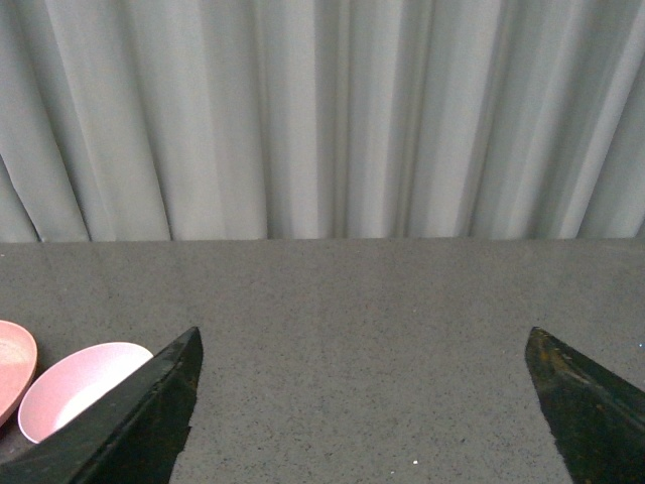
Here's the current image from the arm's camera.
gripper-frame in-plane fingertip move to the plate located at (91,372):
Left: 25.7 cm, then down: 26.1 cm
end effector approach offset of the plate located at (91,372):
22.5 cm
